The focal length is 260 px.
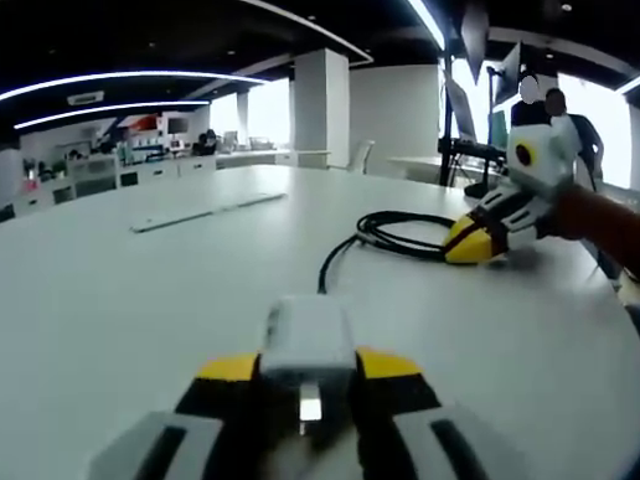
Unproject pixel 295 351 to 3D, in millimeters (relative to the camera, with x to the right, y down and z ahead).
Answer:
(-9, 42, 94)

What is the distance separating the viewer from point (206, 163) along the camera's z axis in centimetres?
230.6

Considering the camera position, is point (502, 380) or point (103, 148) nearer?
point (502, 380)

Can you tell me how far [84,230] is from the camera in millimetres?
314

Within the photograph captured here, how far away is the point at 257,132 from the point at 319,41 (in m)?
2.776

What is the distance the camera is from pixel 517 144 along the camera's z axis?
210 millimetres

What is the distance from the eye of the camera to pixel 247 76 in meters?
4.983

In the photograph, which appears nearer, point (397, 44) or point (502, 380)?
point (502, 380)

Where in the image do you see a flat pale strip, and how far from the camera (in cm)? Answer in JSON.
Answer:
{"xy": [207, 210], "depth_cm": 41.2}

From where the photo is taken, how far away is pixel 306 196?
1.717ft

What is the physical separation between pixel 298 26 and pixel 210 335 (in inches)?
166.46

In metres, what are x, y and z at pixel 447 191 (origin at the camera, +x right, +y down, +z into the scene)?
(0.353, -0.132, 0.666)

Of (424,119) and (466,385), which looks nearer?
(466,385)

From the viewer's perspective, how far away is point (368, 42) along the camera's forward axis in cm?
352.9

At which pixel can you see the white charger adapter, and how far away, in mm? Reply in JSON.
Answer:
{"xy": [308, 336], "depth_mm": 103}

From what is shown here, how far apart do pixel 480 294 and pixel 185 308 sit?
0.761 feet

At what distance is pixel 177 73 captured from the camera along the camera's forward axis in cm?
378.7

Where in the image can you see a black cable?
(328, 263)

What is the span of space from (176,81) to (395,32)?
460.3 centimetres

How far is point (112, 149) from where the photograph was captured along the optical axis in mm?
3883
